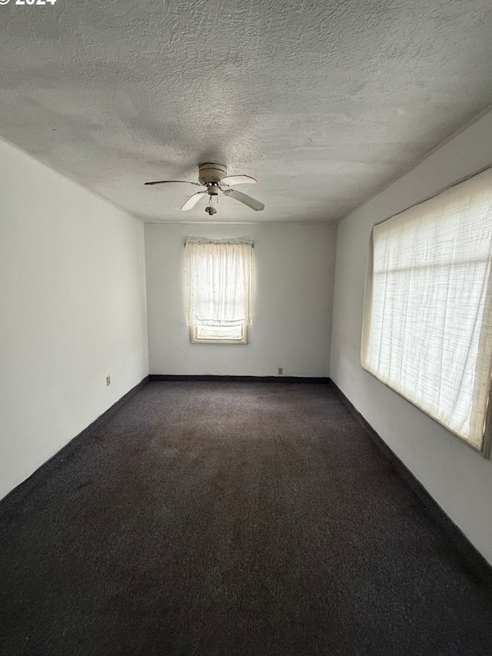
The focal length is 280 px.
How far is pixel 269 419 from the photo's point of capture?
125 inches

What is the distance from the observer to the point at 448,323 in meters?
1.72

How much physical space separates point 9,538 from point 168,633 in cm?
115

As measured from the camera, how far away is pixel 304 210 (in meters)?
3.39

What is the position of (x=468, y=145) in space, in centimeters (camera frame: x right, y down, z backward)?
(126, -103, -157)

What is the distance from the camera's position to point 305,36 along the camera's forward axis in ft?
3.39

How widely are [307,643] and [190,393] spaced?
2978 mm

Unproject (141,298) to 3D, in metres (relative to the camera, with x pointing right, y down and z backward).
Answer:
(-1.53, -0.43, -4.07)

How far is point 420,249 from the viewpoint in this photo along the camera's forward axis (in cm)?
200

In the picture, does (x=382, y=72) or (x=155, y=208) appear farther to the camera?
(x=155, y=208)

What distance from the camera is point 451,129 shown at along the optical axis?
161 centimetres

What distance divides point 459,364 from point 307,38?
1.74 meters

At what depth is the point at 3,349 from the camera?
1.81 meters

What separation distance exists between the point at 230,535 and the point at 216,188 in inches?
93.8

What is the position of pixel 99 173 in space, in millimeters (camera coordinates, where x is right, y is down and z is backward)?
(-1219, -1286, -2319)

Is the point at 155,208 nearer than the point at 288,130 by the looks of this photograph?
No

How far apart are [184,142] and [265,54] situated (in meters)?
0.84

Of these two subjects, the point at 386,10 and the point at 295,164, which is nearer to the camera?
the point at 386,10

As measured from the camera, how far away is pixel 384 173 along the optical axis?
228cm

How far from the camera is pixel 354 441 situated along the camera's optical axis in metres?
2.75

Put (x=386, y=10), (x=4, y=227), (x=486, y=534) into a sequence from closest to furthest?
(x=386, y=10), (x=486, y=534), (x=4, y=227)

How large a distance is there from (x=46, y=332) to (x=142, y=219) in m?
2.34

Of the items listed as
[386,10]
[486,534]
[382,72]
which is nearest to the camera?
[386,10]
